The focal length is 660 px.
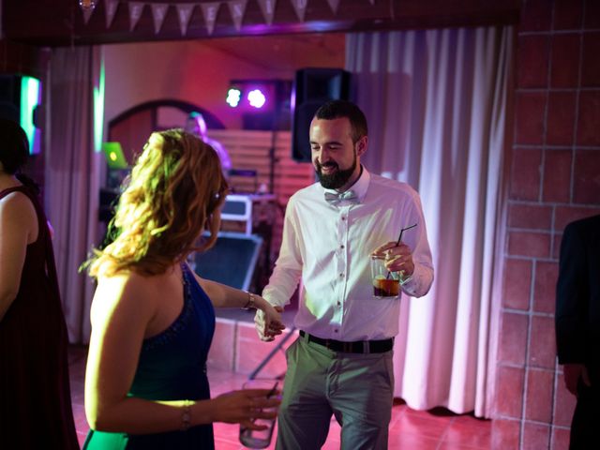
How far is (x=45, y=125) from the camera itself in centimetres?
533

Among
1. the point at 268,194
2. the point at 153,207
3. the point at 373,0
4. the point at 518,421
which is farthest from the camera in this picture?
the point at 268,194

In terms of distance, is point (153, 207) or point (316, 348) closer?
point (153, 207)

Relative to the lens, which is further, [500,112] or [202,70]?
[202,70]

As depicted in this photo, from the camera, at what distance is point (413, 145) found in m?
4.20

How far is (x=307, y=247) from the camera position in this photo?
230cm

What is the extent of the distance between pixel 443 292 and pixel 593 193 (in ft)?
4.17

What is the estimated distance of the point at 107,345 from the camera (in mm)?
1227

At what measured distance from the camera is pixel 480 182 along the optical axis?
4.01 meters

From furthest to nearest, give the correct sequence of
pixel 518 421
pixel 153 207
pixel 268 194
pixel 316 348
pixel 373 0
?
pixel 268 194 → pixel 373 0 → pixel 518 421 → pixel 316 348 → pixel 153 207

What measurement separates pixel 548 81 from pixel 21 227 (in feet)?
8.06

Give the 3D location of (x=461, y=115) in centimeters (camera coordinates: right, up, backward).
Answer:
(100, 68, -407)

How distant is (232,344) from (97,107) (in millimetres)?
2162

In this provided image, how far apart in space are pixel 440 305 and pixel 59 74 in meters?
3.45

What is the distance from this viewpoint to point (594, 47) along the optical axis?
3.09 metres

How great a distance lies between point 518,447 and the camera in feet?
10.8

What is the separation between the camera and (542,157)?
321 centimetres

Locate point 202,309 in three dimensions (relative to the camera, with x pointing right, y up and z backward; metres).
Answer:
(-0.22, -0.19, -1.48)

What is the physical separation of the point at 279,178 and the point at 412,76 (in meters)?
5.54

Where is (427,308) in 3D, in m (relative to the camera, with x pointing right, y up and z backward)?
(0.80, -0.52, -4.12)

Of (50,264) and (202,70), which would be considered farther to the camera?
(202,70)

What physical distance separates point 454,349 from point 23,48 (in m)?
3.91

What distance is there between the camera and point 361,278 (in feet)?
7.18
